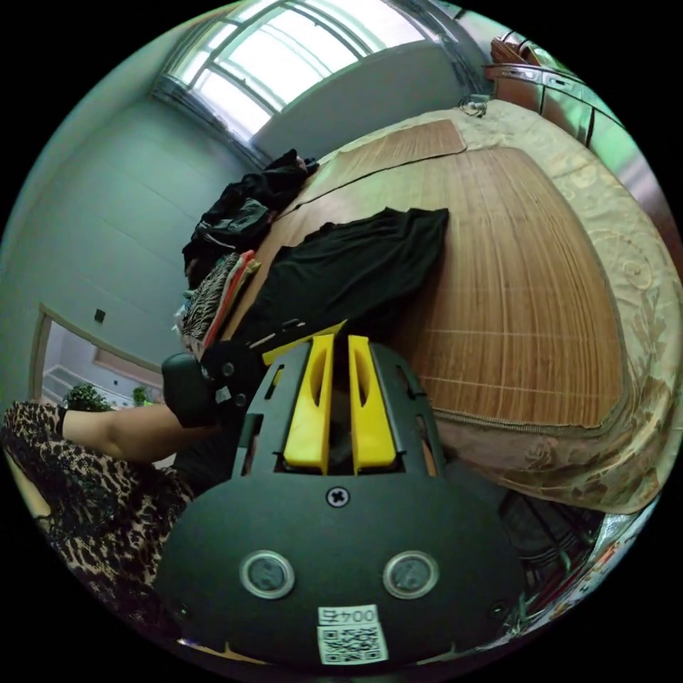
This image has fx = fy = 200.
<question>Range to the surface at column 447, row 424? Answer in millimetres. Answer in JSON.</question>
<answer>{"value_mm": 209}</answer>
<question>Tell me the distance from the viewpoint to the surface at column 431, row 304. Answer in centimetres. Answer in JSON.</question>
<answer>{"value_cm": 28.1}</answer>
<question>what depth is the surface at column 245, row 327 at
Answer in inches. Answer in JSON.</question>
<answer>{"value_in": 22.0}</answer>
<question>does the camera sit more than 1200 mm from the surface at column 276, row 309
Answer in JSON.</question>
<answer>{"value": false}</answer>
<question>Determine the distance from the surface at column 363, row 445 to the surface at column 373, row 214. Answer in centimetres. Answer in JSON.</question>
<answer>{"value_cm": 55.9}</answer>
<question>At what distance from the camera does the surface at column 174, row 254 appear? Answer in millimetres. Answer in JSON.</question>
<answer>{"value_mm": 1522}</answer>
